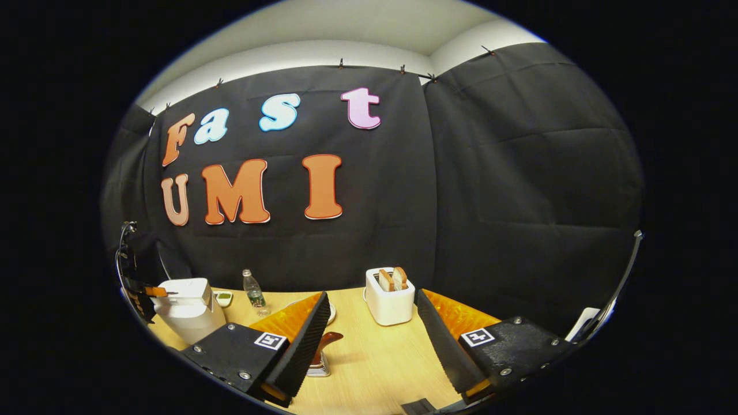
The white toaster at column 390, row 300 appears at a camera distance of 458 mm.
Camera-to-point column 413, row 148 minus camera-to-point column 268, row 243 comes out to 124 mm.
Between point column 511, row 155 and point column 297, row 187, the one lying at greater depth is point column 297, row 187.
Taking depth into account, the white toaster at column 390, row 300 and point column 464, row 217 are 530 mm apart.
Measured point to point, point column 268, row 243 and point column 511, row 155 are 1087 mm apart.
